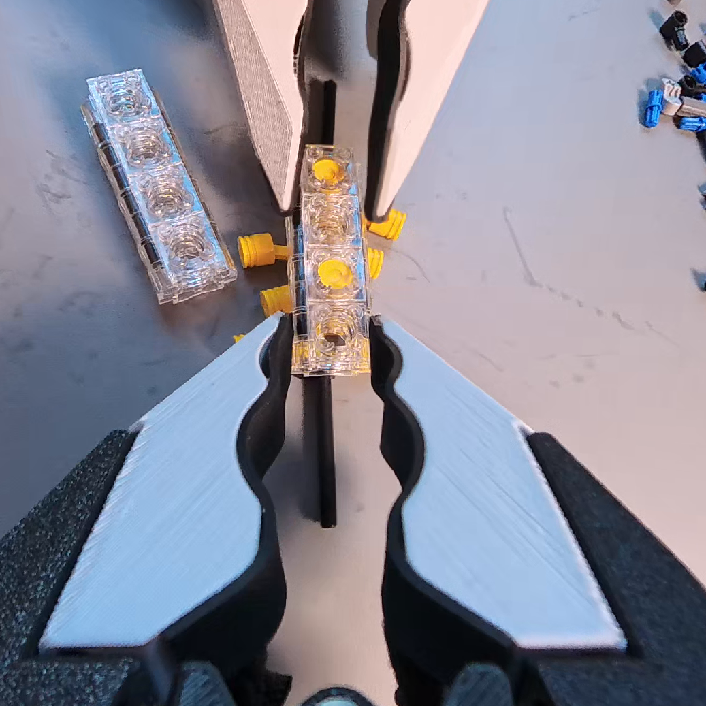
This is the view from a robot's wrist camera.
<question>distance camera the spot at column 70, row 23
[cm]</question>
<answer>18.4cm</answer>
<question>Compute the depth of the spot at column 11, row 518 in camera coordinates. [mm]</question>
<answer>137mm</answer>
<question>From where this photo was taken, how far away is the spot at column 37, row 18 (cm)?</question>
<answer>18.2cm</answer>
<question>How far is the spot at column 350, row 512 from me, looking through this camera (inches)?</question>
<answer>6.3in</answer>
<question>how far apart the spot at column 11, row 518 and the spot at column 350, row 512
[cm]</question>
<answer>9.0cm</answer>
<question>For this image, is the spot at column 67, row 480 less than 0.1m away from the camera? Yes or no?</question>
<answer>yes</answer>
